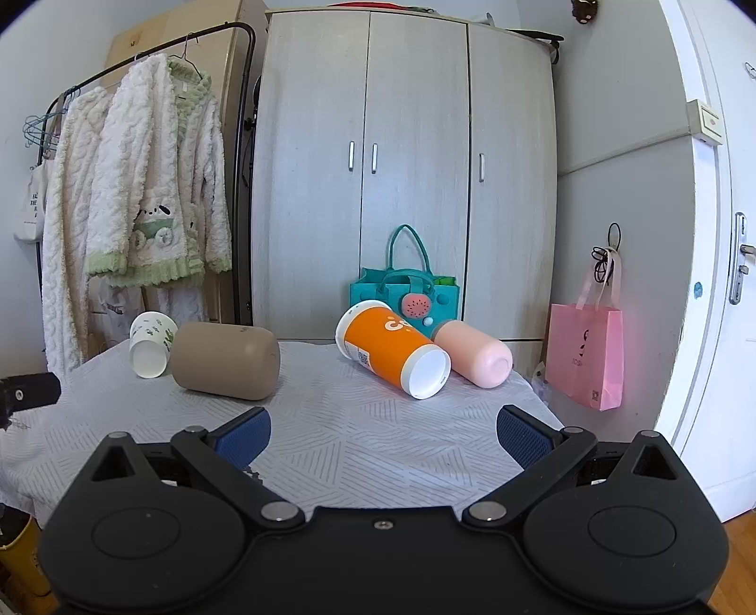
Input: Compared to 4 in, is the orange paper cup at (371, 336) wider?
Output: No.
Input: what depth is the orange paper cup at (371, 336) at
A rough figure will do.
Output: 40 cm.
